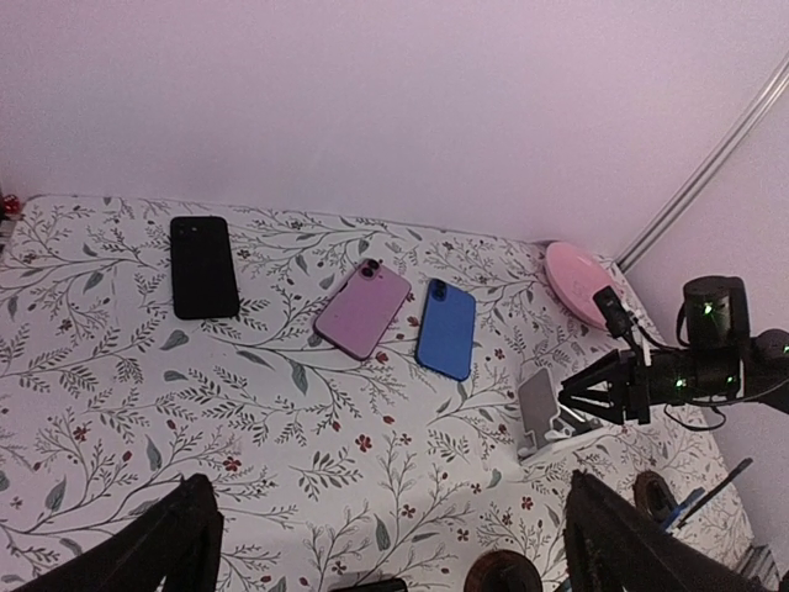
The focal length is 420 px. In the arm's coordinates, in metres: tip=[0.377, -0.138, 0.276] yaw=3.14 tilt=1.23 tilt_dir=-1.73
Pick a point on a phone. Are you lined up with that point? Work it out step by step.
Phone: at (201, 258)
Spot straight below the gripper: (257, 567)
Error right in the image: about -0.118 m
Error up in the image: about 0.301 m
Image right, in the arm's axes = (cos(yaw), sin(yaw)) = (cos(3.14), sin(3.14)) = (-1.000, 0.002)
Image up, in the arm's axes = (-sin(yaw), cos(yaw)) = (-0.002, -1.000)
Move = error right * image right + error up * image up = -0.118 * (-1.000, 0.002) + 0.301 * (-0.002, -1.000) = (0.117, -0.301) m
Target = tip + move = (0.377, -0.138) + (0.117, -0.301) = (0.494, -0.439) m
Length of the move = sqrt(0.117^2 + (-0.301)^2) = 0.323 m
Lined up (within 0.02 m)? 0.323 >= 0.02, so no
